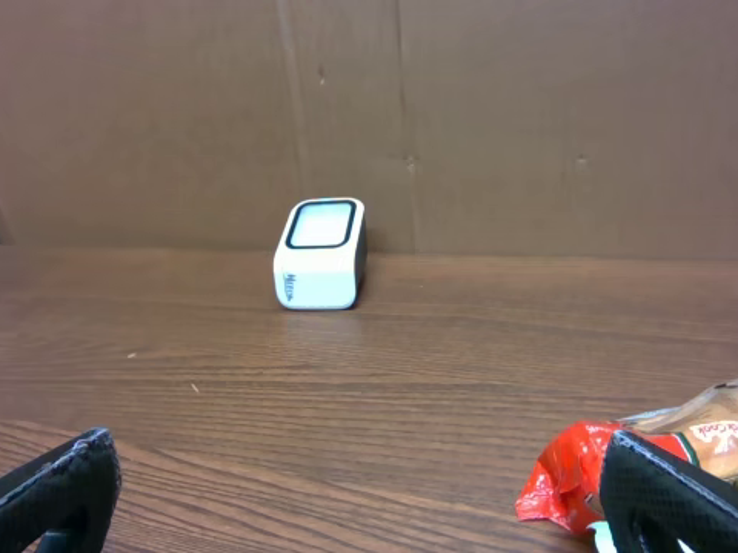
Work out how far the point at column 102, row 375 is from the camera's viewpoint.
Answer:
It's about 468 mm away.
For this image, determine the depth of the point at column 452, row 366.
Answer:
The camera is 430 mm from the point at column 452, row 366.
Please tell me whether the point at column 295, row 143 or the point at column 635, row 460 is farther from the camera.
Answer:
Farther: the point at column 295, row 143
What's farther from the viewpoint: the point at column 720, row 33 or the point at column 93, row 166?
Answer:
The point at column 93, row 166 is the more distant one.
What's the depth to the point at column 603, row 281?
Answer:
537 mm.
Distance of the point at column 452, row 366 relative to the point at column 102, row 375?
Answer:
Best guess: 329 mm.
